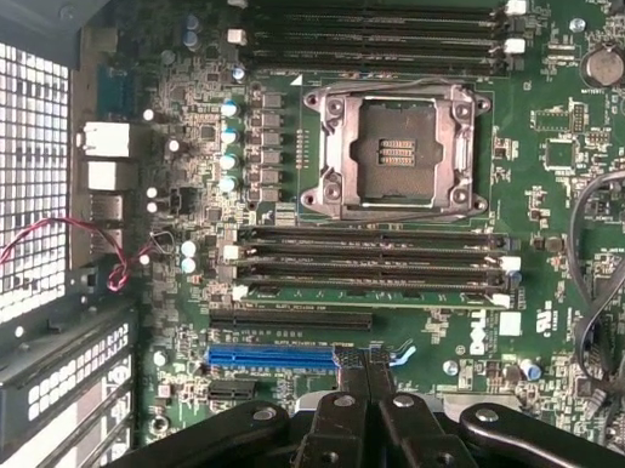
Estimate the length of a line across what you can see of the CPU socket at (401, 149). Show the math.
Physical size ≈ 8.5 cm
Endpoints: (320, 149), (473, 149)
Apparent size = 473 − 320 = 153 px
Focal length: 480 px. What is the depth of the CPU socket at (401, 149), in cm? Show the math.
Distance from the camera = focal length × physical size / apparent size = 480 × 8.5 / 153 = 26.7 cm
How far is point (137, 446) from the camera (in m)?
0.278
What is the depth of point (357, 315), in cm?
27.0
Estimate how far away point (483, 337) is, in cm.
27.3
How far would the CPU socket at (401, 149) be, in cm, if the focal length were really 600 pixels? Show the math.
Distance from the camera = focal length × physical size / apparent size = 600 × 8.5 / 153 = 33.3 cm
